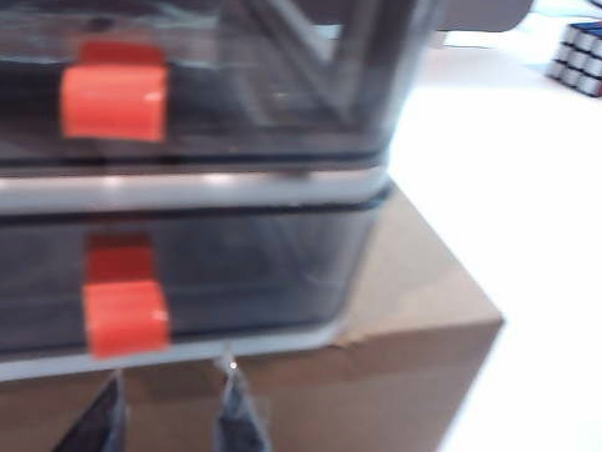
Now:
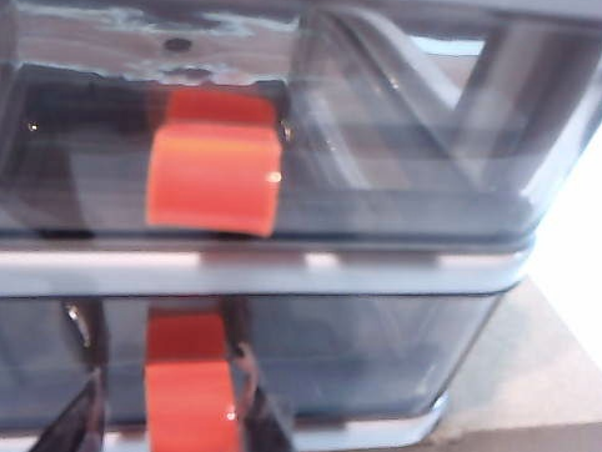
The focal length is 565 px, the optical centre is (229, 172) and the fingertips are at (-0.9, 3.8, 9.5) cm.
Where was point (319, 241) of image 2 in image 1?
[212, 163]
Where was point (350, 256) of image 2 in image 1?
[239, 174]
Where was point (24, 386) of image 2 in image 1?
out of view
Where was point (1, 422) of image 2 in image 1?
out of view
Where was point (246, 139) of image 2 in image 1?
[137, 70]
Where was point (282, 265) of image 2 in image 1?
[182, 182]
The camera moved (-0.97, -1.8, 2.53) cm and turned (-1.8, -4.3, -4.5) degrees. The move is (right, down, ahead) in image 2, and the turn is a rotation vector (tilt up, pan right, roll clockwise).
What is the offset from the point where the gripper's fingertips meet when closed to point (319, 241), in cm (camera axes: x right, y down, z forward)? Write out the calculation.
Same point in image 1: (212, 163)
Lens distortion: small
With the camera's turn undone = (212, 163) rotated by (1.8, 4.3, 4.5) degrees = (256, 146)
Shift in y = 146 - 241 = -95 px
Pixels from centre = 146 - 172 = -26 px
Depth = (focal length * move down - pixels from centre * move ahead) / shift = (565 * (-1.8) - (-26) * 2.53) / (-95) = (-1017 - (-65.78)) / (-95) = -951.22 / (-95) = 10.0 cm
Right of the camera = (x - centre x) * depth / focal length = (319 - 229) * 10.0 / 565 = 1.6 cm
Down from the camera = (y - centre y) * depth / focal length = (241 - 172) * 10.0 / 565 = 1.2 cm
Offset = (right, down, depth) - fingertips = (1.6, 1.2, 10.0) - (-0.9, 3.8, 9.5) = (2.5, -2.6, 0.5) cm
Between the fingers? no
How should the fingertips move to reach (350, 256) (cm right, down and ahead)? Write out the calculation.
Same point in image 1: (239, 174)
Lens distortion: small
With the camera's turn undone = (239, 174) rotated by (1.8, 4.3, 4.5) degrees = (282, 159)
Shift in y = 159 - 256 = -97 px
Pixels from centre = 159 - 172 = -13 px
Depth = (focal length * move down - pixels from centre * move ahead) / shift = (565 * (-1.8) - (-13) * 2.53) / (-97) = (-1017 - (-32.89)) / (-97) = -984.11 / (-97) = 10.1 cm
Right of the camera = (x - centre x) * depth / focal length = (350 - 229) * 10.1 / 565 = 2.2 cm
Down from the camera = (y - centre y) * depth / focal length = (256 - 172) * 10.1 / 565 = 1.5 cm
Offset = (right, down, depth) - fingertips = (2.2, 1.5, 10.1) - (-0.9, 3.8, 9.5) = (3.1, -2.3, 0.6) cm
Between the fingers? no
